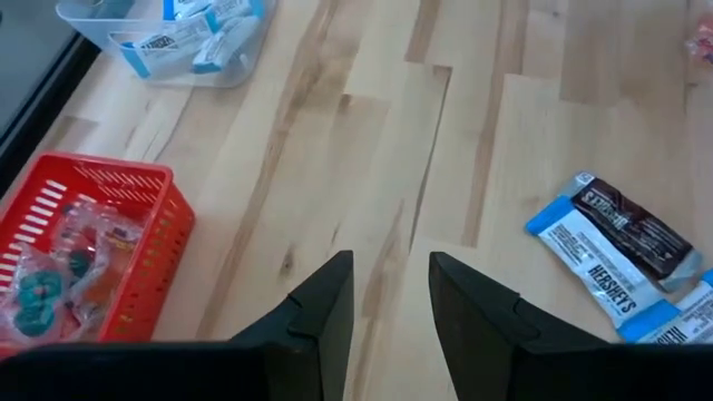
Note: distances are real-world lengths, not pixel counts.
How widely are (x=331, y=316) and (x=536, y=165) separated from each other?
0.807ft

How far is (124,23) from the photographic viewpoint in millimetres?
281

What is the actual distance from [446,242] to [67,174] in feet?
0.92

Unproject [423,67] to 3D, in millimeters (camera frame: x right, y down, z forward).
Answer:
(56, -119, 313)

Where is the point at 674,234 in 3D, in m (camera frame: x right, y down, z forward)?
(0.198, 0.019, 0.224)

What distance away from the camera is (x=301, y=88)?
0.32 meters

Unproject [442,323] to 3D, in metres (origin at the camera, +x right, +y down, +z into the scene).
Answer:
(0.021, 0.031, 0.092)

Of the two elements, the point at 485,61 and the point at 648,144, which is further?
the point at 485,61

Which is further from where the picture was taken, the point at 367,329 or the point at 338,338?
the point at 367,329

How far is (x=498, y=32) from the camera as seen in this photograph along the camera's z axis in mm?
317

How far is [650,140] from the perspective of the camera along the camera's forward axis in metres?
0.26

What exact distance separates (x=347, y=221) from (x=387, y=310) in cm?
7.0

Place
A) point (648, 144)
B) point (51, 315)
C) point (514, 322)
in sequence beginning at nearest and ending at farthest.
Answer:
point (514, 322) → point (51, 315) → point (648, 144)

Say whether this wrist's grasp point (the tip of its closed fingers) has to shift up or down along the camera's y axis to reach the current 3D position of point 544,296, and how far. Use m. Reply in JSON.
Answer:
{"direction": "down", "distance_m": 0.041}

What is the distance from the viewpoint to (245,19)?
335 mm

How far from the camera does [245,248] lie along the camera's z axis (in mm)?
270

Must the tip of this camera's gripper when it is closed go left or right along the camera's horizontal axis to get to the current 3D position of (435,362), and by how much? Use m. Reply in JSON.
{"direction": "right", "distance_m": 0.037}

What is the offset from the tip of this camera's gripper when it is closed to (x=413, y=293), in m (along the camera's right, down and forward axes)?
(0.026, 0.041, 0.133)

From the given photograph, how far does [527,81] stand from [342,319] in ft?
0.94

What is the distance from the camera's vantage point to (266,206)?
0.922 feet

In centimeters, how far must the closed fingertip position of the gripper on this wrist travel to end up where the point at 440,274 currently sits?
2.1

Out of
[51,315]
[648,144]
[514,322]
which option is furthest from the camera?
[648,144]

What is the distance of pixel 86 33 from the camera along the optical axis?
287 millimetres

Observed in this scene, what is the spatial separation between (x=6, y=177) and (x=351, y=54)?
32.8 cm

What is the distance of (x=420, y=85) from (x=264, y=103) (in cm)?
13.7

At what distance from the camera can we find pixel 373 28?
338mm

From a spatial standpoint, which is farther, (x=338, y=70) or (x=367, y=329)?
(x=338, y=70)
